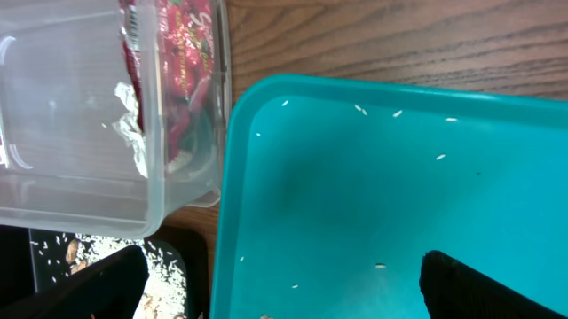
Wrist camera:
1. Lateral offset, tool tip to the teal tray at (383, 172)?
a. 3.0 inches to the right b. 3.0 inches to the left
a.
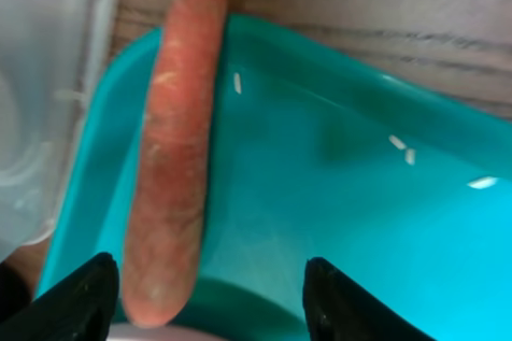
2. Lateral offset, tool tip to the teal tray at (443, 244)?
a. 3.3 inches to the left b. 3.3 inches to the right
b.
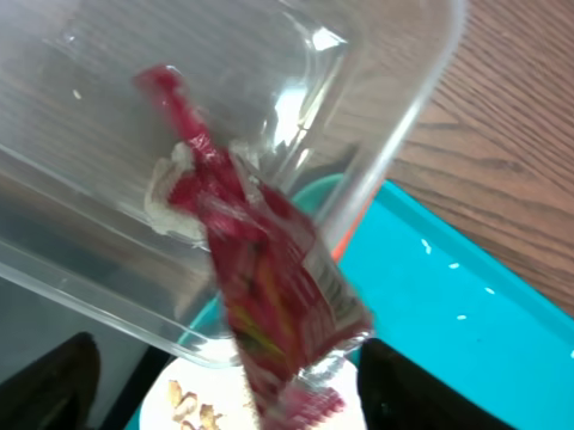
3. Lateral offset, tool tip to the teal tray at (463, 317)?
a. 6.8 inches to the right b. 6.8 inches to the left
a.
